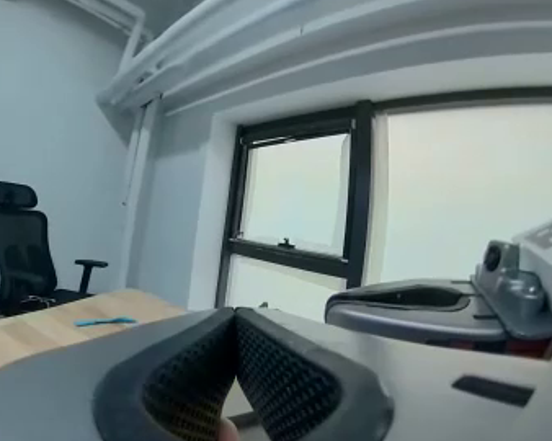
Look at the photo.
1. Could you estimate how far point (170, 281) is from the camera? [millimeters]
Roughly 1642 mm
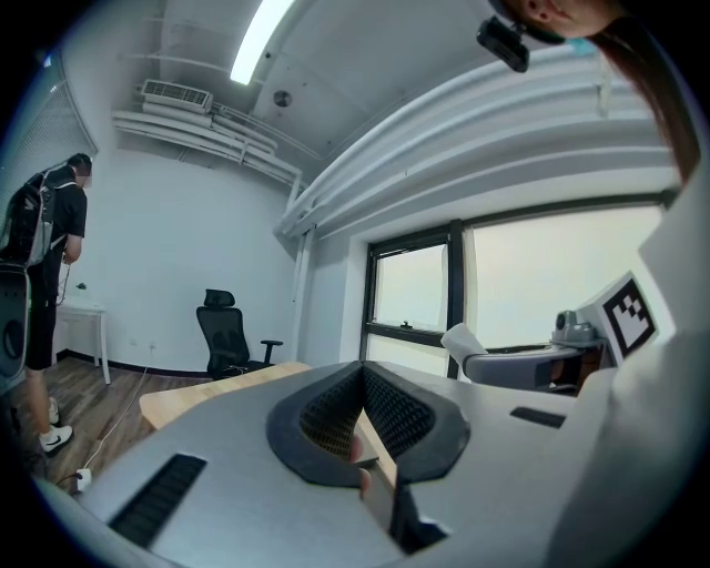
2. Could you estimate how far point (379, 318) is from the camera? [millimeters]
Roughly 1618 mm
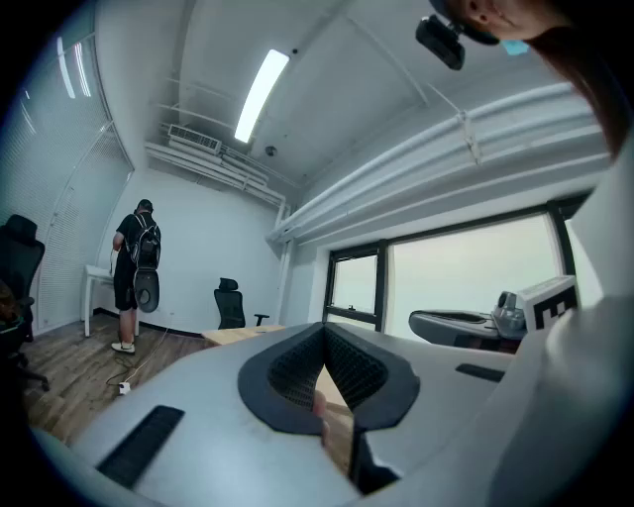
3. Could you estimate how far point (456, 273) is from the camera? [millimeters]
Roughly 1029 mm
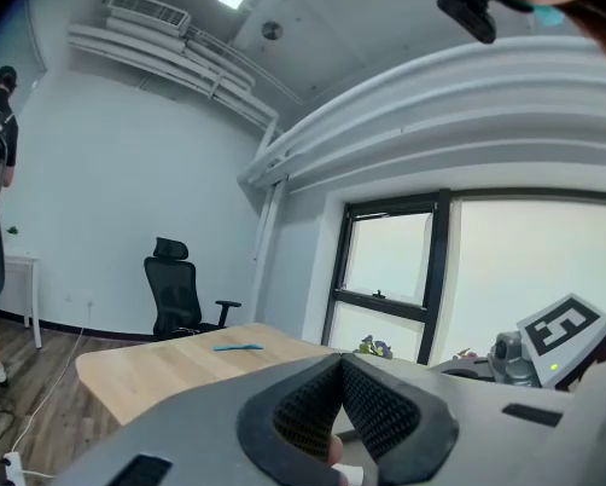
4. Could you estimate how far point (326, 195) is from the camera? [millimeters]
Roughly 1648 mm
